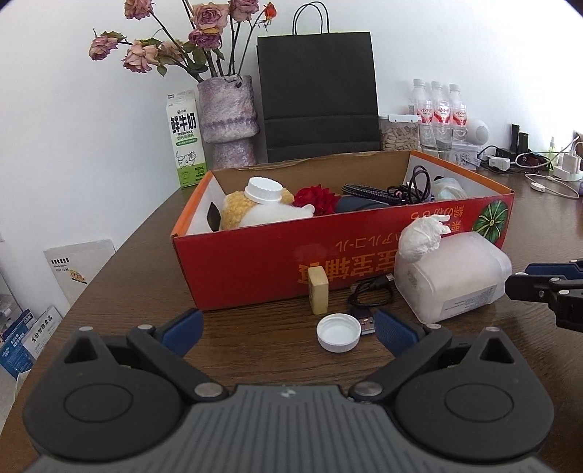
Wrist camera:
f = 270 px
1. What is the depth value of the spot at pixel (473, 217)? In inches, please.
8.3 inches.
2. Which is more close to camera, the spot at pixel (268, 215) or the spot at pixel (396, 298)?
The spot at pixel (396, 298).
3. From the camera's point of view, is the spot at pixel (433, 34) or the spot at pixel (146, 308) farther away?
The spot at pixel (433, 34).
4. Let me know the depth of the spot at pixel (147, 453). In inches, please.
1.3 inches.
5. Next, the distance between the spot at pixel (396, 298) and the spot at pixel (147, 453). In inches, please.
8.1 inches.
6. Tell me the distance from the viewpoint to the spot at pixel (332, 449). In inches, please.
1.6 inches.
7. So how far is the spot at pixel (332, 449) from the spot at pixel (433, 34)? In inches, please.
34.7 inches.
